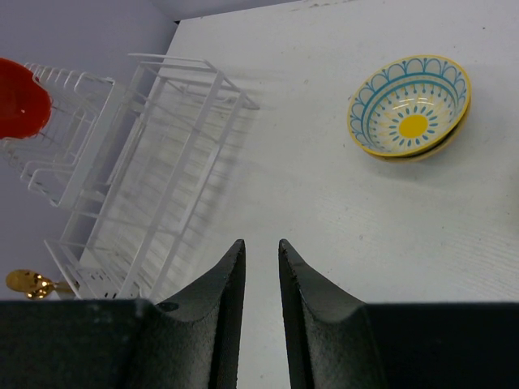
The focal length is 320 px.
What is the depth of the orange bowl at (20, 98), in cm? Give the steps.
Physical span ≈ 10.2 cm
Edges: (25, 68), (25, 138)
Span in pixels = 138 - 68 = 70 px
Distance from the camera = focal length × physical span / span in pixels = 320 × 10.2 / 70 = 46.6 cm
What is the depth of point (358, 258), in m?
0.387
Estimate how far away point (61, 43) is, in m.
0.685
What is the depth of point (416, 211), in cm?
36.2
